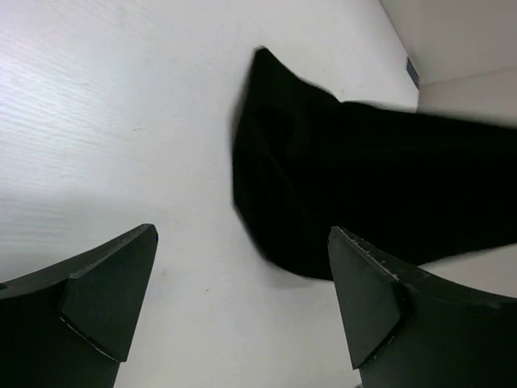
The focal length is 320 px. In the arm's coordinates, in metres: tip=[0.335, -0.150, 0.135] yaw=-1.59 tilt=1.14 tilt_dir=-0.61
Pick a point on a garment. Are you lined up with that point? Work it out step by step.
Garment: pixel (421, 185)
Where the gripper would land if lowered vertically: (114, 217)
Error right in the image ≈ 0.238 m
Error up in the image ≈ 0.025 m
Image right, in the arm's axes = (cos(yaw), sin(yaw)) = (cos(-1.59), sin(-1.59)) = (-0.019, -1.000)
Image up, in the arm's axes = (-sin(yaw), cos(yaw)) = (1.000, -0.019)
Move = error right * image right + error up * image up = 0.238 * (-0.019, -1.000) + 0.025 * (1.000, -0.019) = (0.020, -0.238) m
Goal = tip + move = (0.335, -0.150) + (0.020, -0.238) = (0.355, -0.388) m
Distance to move = sqrt(0.020^2 + (-0.238)^2) = 0.239 m
Lined up (within 0.02 m)? 0.239 >= 0.02, so no
